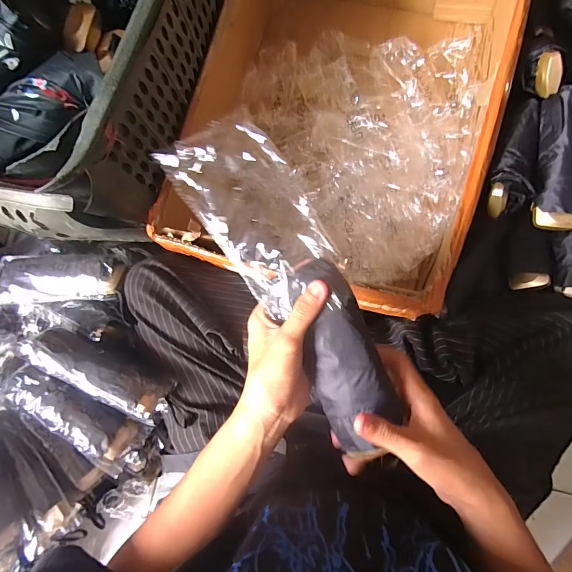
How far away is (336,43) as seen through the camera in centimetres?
62.4

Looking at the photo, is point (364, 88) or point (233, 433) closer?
point (233, 433)

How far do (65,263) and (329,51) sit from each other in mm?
557

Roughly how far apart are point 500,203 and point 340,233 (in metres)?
0.226

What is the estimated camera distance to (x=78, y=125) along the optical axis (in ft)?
1.082

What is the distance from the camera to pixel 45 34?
33.7cm

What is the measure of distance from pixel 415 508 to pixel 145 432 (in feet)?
1.166

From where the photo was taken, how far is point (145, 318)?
0.485 meters

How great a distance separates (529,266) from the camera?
53.5cm

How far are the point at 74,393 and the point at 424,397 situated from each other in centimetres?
42.9

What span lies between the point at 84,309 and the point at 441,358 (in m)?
0.488

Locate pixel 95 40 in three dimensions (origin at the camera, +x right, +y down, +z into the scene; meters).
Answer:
(-0.196, -0.252, 0.375)

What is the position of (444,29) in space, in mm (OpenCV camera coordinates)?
(278, -449, 639)

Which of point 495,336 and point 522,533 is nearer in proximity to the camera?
point 522,533

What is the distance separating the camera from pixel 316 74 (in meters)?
0.606

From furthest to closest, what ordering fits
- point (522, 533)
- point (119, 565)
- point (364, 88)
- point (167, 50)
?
1. point (364, 88)
2. point (167, 50)
3. point (119, 565)
4. point (522, 533)

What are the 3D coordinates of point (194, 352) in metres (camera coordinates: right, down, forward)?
(-0.120, 0.088, 0.480)

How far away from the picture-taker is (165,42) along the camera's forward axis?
40.0 centimetres

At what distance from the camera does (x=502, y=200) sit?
44.3 cm

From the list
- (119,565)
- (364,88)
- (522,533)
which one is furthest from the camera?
(364,88)

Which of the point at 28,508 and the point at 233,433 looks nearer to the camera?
the point at 233,433

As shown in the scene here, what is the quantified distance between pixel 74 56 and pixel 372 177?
42.7cm

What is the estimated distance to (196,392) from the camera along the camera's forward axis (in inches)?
18.89
